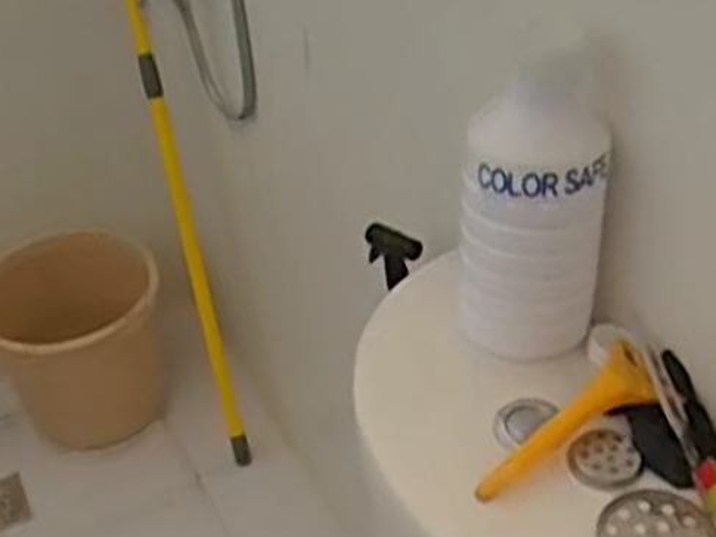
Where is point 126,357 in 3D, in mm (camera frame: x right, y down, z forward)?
(-354, 136, 1690)

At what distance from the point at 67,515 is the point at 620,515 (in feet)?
3.973

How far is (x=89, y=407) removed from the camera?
1.748 m

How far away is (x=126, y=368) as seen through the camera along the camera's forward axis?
1705 millimetres

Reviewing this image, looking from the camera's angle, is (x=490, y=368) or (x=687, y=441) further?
(x=490, y=368)

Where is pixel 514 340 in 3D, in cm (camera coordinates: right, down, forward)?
(11.1, 5.1, 79.0)

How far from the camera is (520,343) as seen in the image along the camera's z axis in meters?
0.790

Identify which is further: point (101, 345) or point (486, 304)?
point (101, 345)

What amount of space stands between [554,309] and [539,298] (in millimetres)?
13

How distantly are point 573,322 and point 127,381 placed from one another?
109.1cm

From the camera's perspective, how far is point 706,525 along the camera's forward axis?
0.662 m

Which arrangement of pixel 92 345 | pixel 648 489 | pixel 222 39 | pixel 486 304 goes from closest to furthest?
pixel 648 489, pixel 486 304, pixel 222 39, pixel 92 345

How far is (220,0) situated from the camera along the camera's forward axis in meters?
1.471

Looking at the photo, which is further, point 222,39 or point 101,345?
point 101,345

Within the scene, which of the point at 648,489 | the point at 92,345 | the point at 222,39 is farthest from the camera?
the point at 92,345

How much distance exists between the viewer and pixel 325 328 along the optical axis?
5.824 ft

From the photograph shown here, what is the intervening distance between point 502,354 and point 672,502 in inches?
6.76

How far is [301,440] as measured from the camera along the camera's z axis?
5.691 feet

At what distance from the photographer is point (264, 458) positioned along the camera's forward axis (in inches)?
69.32

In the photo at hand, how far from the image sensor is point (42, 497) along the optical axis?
1.722 metres

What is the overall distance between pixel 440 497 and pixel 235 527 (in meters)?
0.902

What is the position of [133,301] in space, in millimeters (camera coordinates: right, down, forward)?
(-349, 52, 1722)

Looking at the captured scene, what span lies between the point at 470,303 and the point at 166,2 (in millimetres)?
855
